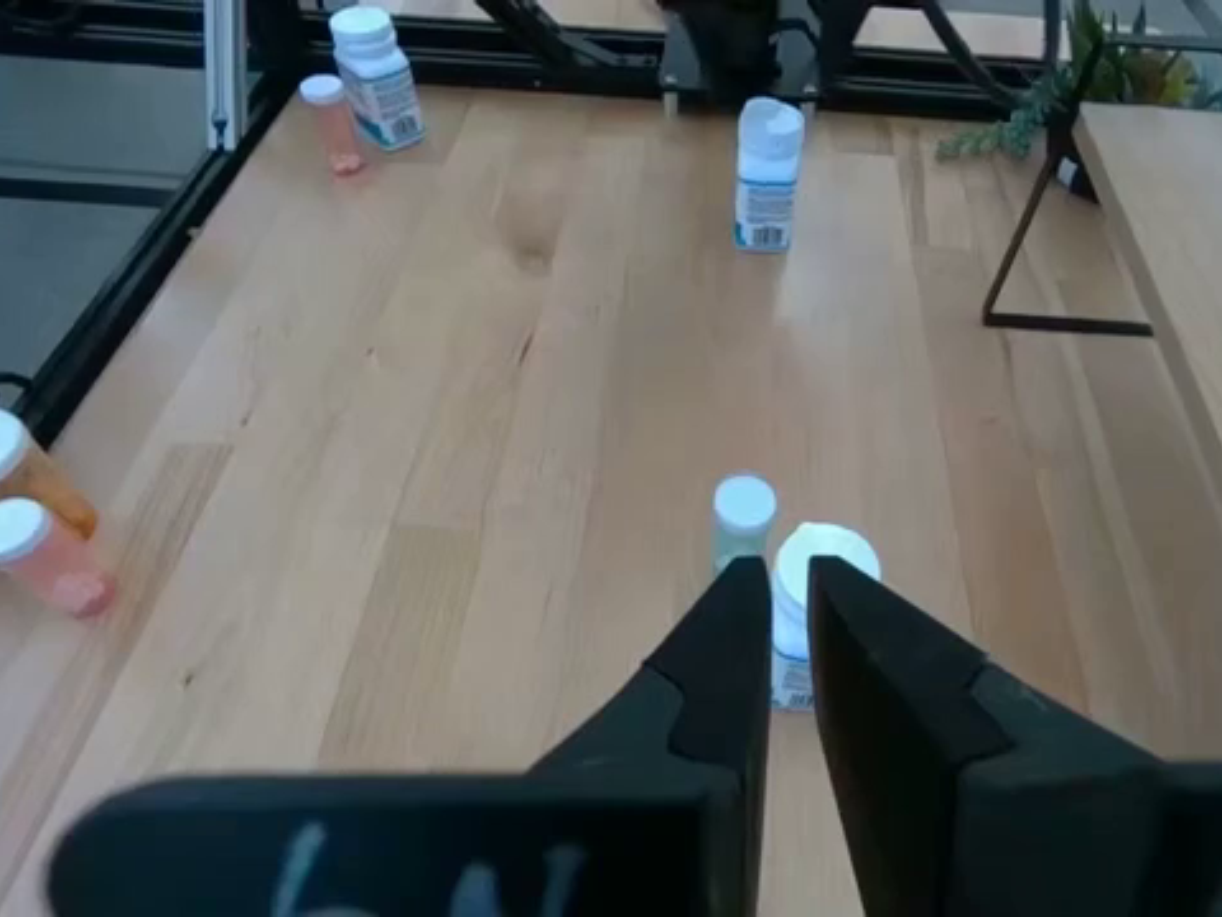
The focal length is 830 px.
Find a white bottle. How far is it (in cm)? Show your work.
Location: (372, 64)
Edge pixels: (347, 87), (409, 65)
Size in the image = √((409 - 347)² + (87 - 65)²) = 66 px
Real size ≈ 4.6 cm
Distance = focal length · real size / size in the image = 830 · 4.6 / 66 = 57.8 cm
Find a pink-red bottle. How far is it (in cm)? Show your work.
Location: (16, 536)
Edge pixels: (26, 586), (63, 525)
Size in the image = √((63 - 26)² + (586 - 525)²) = 71 px
Real size ≈ 3.0 cm
Distance = focal length · real size / size in the image = 830 · 3.0 / 71 = 35.1 cm
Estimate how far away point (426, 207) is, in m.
0.56
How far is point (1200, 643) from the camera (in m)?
0.39
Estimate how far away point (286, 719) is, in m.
0.35
